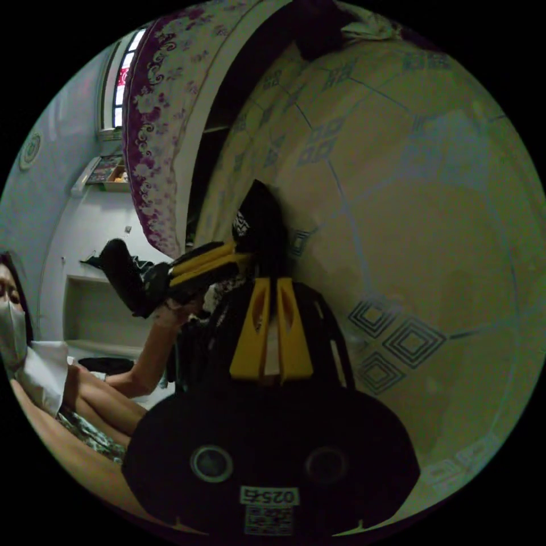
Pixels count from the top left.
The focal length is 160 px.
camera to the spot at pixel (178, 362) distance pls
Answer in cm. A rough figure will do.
69

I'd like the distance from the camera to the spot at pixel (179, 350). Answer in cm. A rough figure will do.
71

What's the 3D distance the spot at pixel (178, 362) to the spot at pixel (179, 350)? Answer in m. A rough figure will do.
0.07

